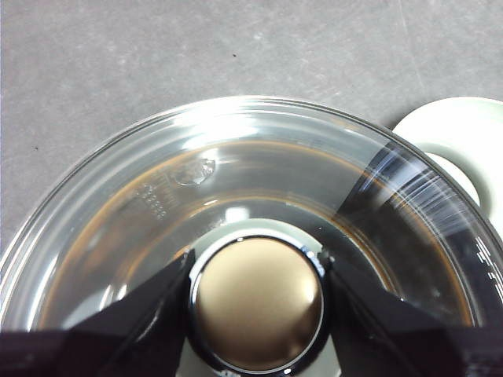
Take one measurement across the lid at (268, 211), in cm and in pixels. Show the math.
Actual span ≈ 22.4 cm
Opposite edges: (33, 214), (476, 209)
Apparent span = √((476 - 33)² + (214 - 209)²) = 443 px
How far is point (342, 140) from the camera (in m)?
0.20
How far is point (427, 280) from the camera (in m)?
0.20
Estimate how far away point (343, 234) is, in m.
0.22
